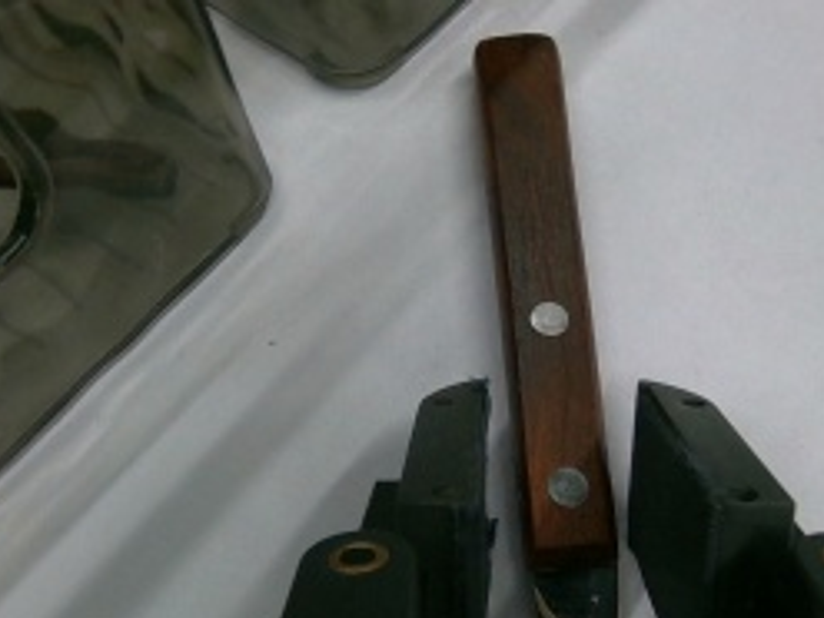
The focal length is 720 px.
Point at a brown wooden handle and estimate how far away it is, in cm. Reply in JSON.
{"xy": [543, 304], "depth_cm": 11.3}
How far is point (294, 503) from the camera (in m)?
0.111
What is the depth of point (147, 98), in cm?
9.5
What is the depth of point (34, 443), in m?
0.114
